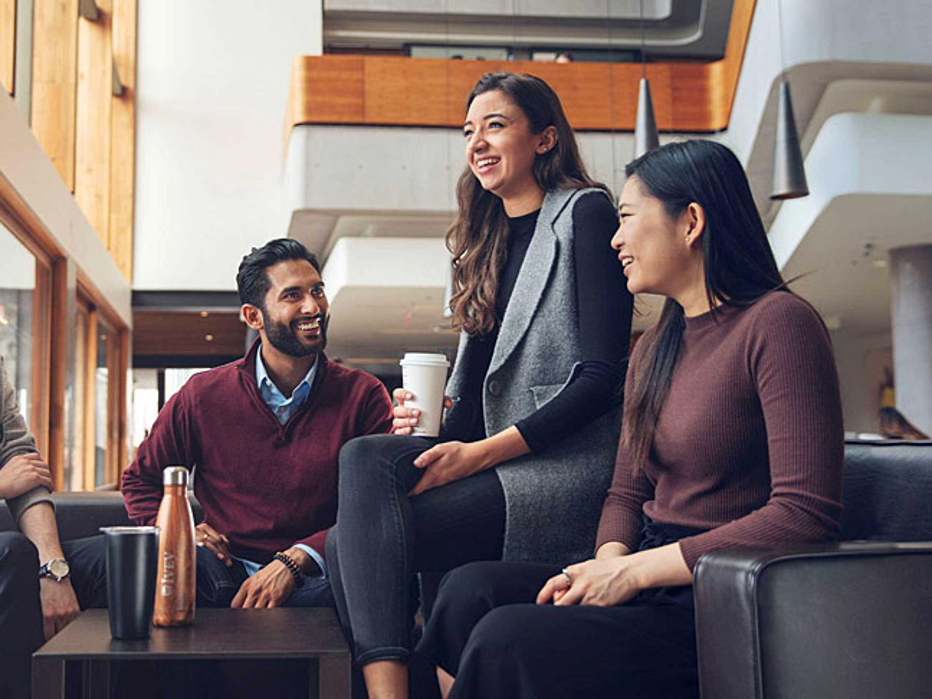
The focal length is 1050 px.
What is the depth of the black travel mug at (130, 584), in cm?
137.3
